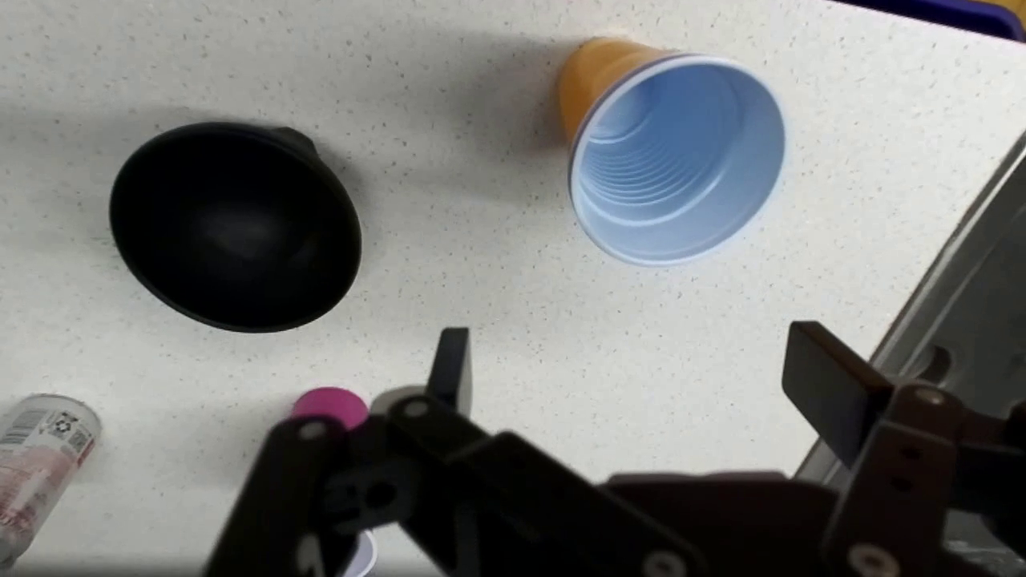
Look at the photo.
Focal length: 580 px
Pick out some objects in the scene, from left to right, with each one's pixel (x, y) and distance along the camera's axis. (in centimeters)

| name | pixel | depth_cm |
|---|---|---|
| black bowl | [241, 227] | 35.5 |
| pink object | [342, 405] | 43.4 |
| orange plastic cup | [672, 154] | 30.8 |
| metal sink | [962, 330] | 48.8 |

